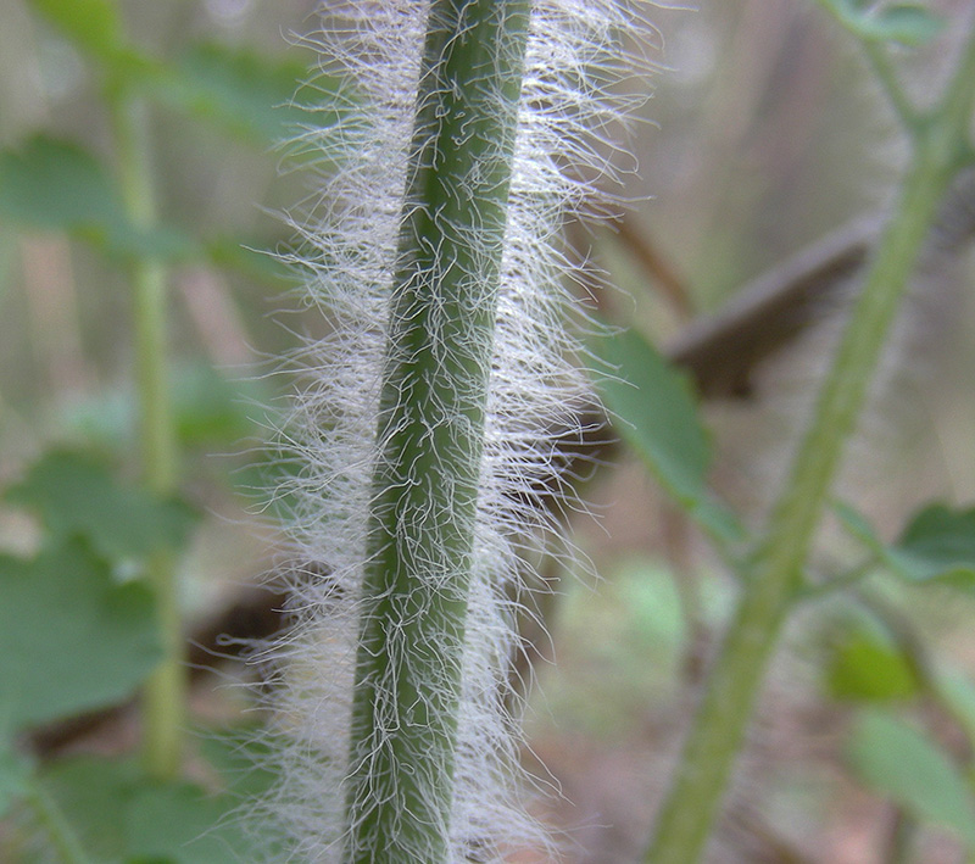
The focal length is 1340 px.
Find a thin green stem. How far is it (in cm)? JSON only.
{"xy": [151, 440], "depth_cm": 10.4}
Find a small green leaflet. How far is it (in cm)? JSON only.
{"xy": [661, 425], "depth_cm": 7.7}
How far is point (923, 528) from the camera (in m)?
0.075
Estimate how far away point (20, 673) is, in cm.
7.2
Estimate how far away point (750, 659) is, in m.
0.081
